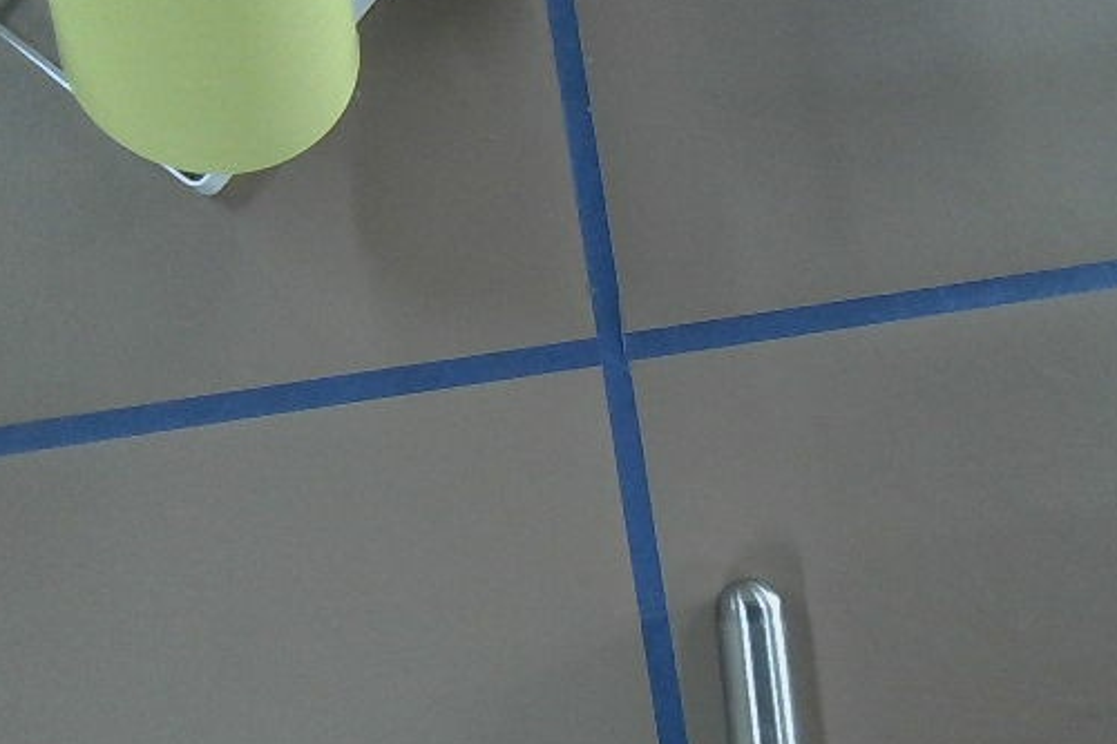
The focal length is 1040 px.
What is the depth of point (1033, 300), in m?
0.365
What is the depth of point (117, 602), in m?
0.344
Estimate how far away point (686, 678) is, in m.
0.355
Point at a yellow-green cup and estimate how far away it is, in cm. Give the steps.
Pixel: (202, 1)
Edge pixels: (54, 24), (351, 24)
Size in pixels = 351 - 54 = 297 px
Physical size ≈ 6.7 cm
Depth = focal length · physical size / size in pixels = 1040 · 6.7 / 297 = 23.5 cm
